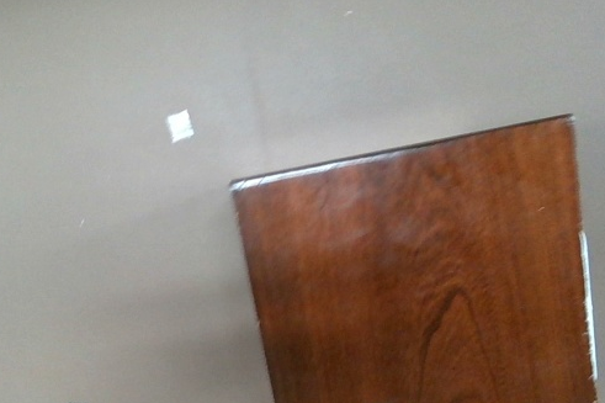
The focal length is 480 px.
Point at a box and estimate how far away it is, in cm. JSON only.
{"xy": [423, 327], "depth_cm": 37.4}
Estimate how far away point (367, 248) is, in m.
0.37
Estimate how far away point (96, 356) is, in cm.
60.8
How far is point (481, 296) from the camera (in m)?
0.37
